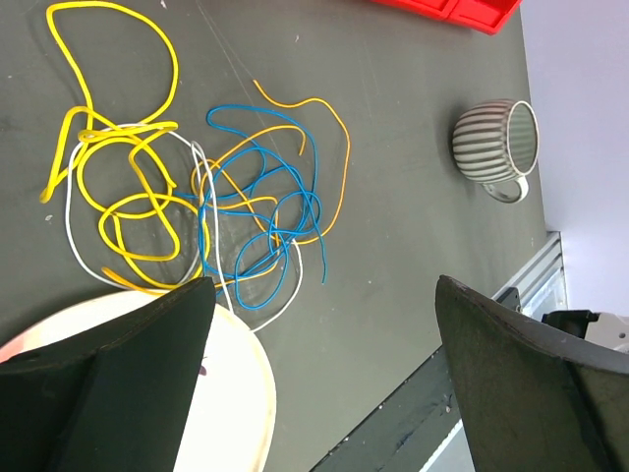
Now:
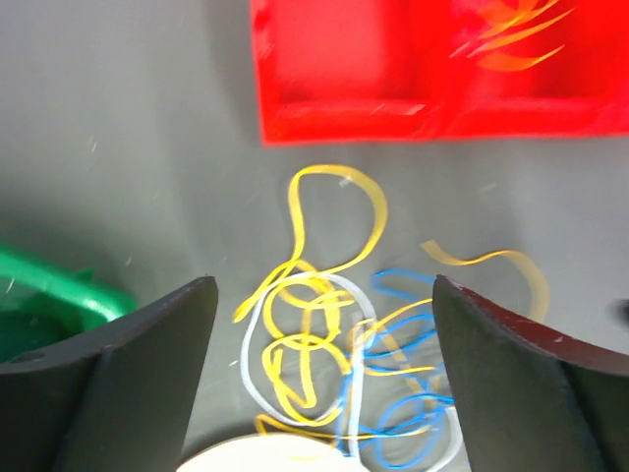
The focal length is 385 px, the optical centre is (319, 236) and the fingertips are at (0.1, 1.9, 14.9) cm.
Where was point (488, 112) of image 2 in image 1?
out of view
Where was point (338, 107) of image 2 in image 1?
out of view
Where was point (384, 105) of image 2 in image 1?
out of view
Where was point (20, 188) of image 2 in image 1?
out of view
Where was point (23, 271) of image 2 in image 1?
out of view
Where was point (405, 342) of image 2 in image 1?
[245, 184]
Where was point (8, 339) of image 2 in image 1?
out of view
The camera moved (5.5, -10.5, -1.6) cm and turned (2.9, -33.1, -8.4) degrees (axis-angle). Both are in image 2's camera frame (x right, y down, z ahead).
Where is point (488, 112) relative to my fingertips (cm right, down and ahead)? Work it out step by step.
Match in image 1: out of view, so can't triangulate
Depth by eye ≈ 25.1 cm
Right of the camera ≈ 11.2 cm
Down from the camera ≈ -8.2 cm
Offset = (right, down, depth) - fingertips = (11.2, -8.2, 25.1) - (0.1, 1.9, 14.9) = (11.1, -10.1, 10.2) cm
Would the fingertips close on that exact spot? no
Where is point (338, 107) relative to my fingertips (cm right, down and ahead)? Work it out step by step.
Match in image 1: out of view, so can't triangulate
Depth by eye ≈ 24.2 cm
Right of the camera = (x - centre x) × depth / focal length = (338 - 319) × 24.2 / 385 = 1.2 cm
Down from the camera = (y - centre y) × depth / focal length = (107 - 236) × 24.2 / 385 = -8.1 cm
Offset = (right, down, depth) - fingertips = (1.2, -8.1, 24.2) - (0.1, 1.9, 14.9) = (1.1, -10.0, 9.3) cm
Would the fingertips close on that exact spot? no
